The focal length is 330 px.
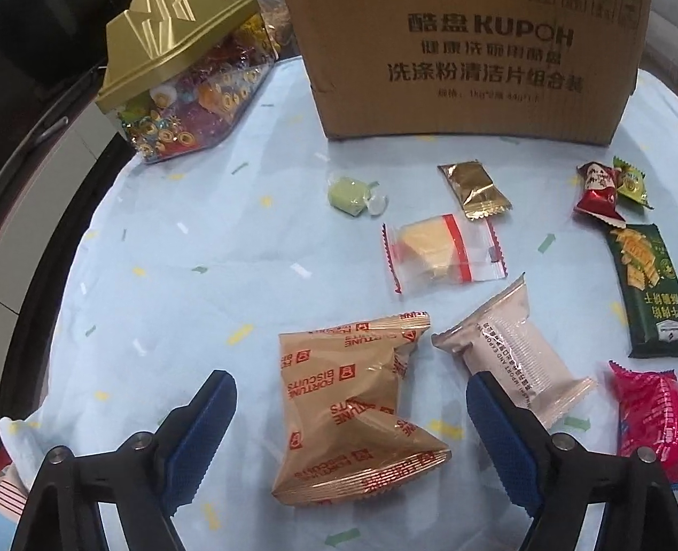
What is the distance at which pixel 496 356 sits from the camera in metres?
0.111

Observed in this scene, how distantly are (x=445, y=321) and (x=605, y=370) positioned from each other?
0.285 feet

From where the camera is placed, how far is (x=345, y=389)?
0.106m

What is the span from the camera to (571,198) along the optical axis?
0.166m

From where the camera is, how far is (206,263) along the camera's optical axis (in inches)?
7.81

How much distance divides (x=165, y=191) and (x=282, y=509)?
258mm

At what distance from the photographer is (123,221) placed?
0.821 feet

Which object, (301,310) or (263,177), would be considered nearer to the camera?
(301,310)

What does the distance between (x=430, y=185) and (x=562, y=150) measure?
0.114m

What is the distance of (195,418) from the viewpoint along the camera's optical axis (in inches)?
3.20

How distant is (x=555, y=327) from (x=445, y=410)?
6.7cm

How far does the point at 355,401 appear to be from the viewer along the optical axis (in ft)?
0.337

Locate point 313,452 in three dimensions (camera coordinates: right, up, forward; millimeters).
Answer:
(-9, -59, 98)

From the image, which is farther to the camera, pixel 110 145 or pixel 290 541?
pixel 110 145

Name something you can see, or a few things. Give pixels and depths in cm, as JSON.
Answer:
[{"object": "fortune biscuit packet", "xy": [354, 406], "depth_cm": 10.0}]

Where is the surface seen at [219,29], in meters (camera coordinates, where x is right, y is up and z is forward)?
(-0.112, 0.229, 0.227)

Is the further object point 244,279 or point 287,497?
point 244,279

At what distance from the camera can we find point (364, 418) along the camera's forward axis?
98 millimetres
